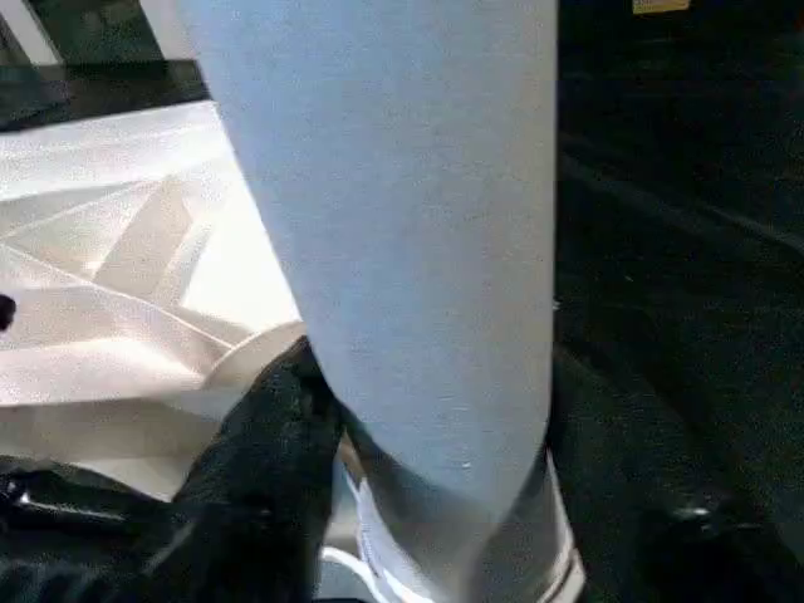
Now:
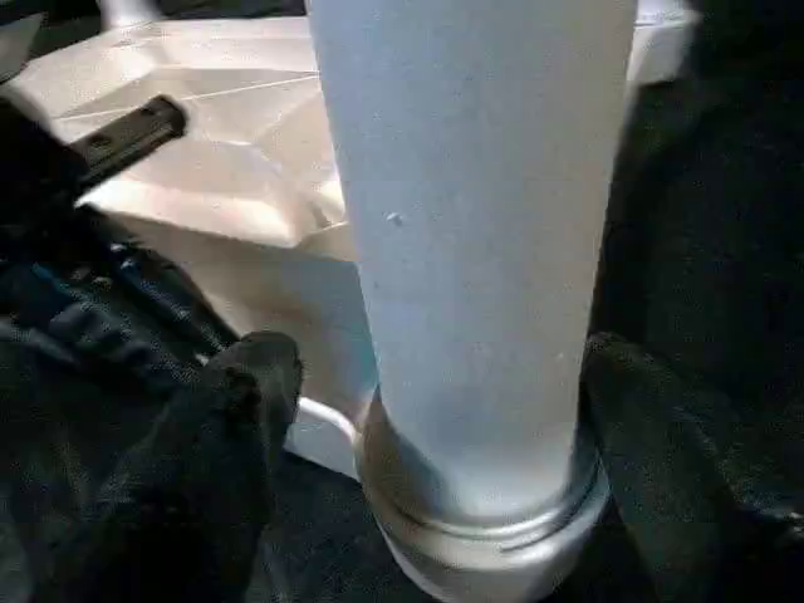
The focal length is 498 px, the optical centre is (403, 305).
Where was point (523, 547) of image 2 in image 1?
out of view
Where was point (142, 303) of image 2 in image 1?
[38, 532]
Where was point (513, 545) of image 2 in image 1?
out of view
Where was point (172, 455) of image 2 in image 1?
on the gripper
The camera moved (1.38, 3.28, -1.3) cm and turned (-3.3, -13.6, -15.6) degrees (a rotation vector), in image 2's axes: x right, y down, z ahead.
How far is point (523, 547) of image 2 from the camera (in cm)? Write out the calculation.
In image 1: out of view, so can't triangulate
Estimated depth ≈ 8.2 cm
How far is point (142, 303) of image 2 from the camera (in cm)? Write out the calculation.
In image 1: (38, 532)
Lens distortion: small
Corrected for the turn = (38, 532) rotated by (3.3, 13.6, 15.6) degrees = (164, 396)
Shift in y = 396 - 303 = 93 px
Pixels from centre = 396 - 305 = 91 px
Depth = (focal length · move down - pixels from centre · move ahead) / shift = (498 · 3.28 - 91 · (-1.3)) / 93 = (1633.44 - (-118.3)) / 93 = 1751.74 / 93 = 18.8 cm
